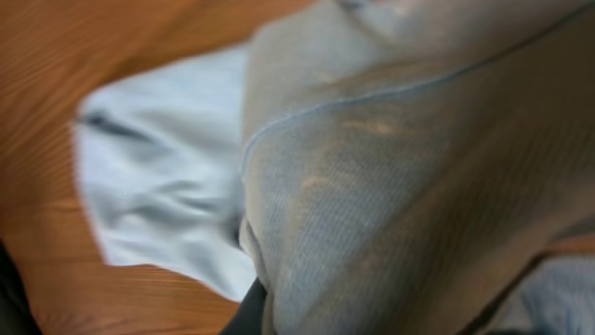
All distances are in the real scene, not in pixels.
measured distance the spot at pixel (194, 187) to the spot at pixel (53, 280): 33.2 centimeters
measured distance the spot at pixel (98, 153) to the spot at pixel (22, 101): 13.5 centimeters
measured distance the spot at pixel (200, 180) to the spot at pixel (135, 31): 12.4 centimeters
range to the spot at pixel (194, 187): 24.7 centimeters
the spot at pixel (200, 180) camera range: 24.3 centimeters
depth to the spot at pixel (98, 153): 25.6 centimeters
depth to the spot at pixel (358, 47): 16.5 centimeters
depth reading for the spot at pixel (135, 31): 22.7 centimeters
